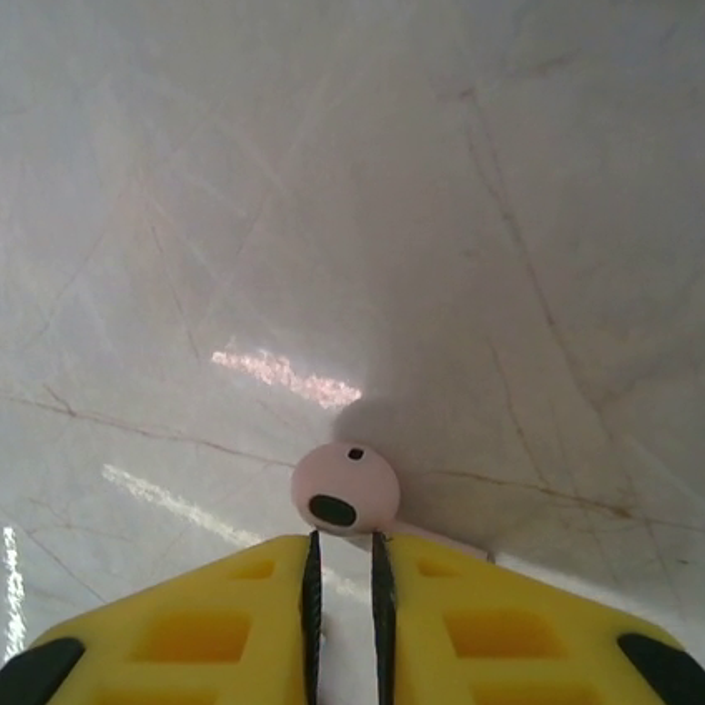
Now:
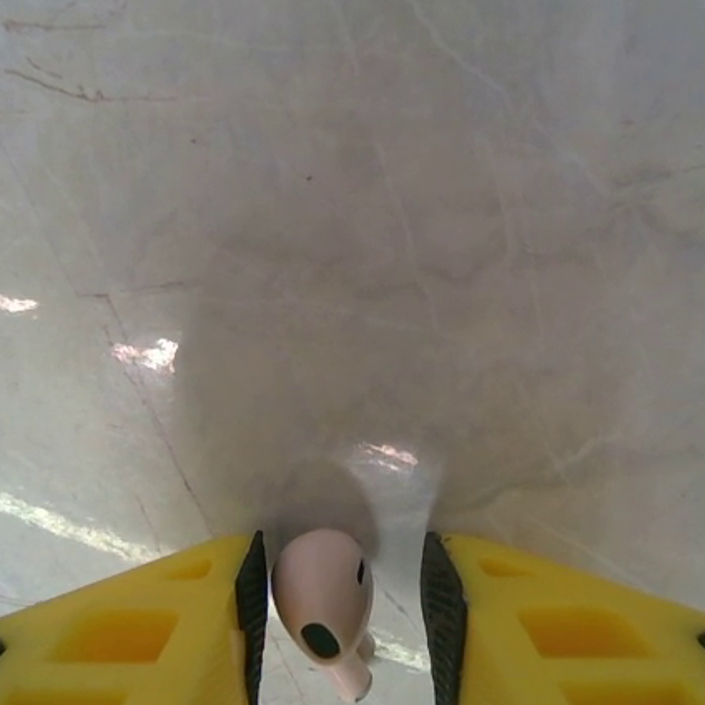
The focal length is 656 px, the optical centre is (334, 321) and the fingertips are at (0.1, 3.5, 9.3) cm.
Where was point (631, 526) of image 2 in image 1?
out of view
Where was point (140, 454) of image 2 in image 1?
[496, 285]
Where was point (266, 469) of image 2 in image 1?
[651, 290]
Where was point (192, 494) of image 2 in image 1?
[554, 330]
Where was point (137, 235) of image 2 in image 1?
[514, 10]
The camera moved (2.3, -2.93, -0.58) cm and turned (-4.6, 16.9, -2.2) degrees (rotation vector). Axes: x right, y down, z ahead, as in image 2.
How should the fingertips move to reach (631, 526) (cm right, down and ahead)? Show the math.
Same point in image 1: out of view, so can't triangulate
Depth ≈ 8.5 cm
Right of the camera = (x - centre x) · depth / focal length = (631 - 334) · 8.5 / 656 = 3.8 cm
Down from the camera = (y - centre y) · depth / focal length = (526 - 321) · 8.5 / 656 = 2.7 cm
From the fingertips = (right, down, depth) - fingertips = (3.8, 2.7, 8.5) - (0.1, 3.5, 9.3) = (3.7, -0.8, -0.8) cm
Would closing now pinch that exact spot? maybe
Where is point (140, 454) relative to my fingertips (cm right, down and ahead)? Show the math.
Same point in image 1: (496, 285)
Lens distortion: small
With the camera's turn undone = (496, 285) rotated by (4.6, -16.9, 2.2) degrees = (302, 236)
Shift in y = 236 - 454 = -218 px
Pixels from centre = 236 - 321 = -85 px
Depth = (focal length · move down - pixels from centre · move ahead) / shift = (656 · (-2.93) - (-85) · (-0.58)) / (-218) = (-1922.08 - 49.3) / (-218) = -1971.38 / (-218) = 9.0 cm
Right of the camera = (x - centre x) · depth / focal length = (140 - 334) · 9.0 / 656 = -2.7 cm
Down from the camera = (y - centre y) · depth / focal length = (454 - 321) · 9.0 / 656 = 1.8 cm
From the fingertips = (right, down, depth) - fingertips = (-2.7, 1.8, 9.0) - (0.1, 3.5, 9.3) = (-2.8, -1.7, -0.3) cm
Would closing now pinch that exact spot? maybe
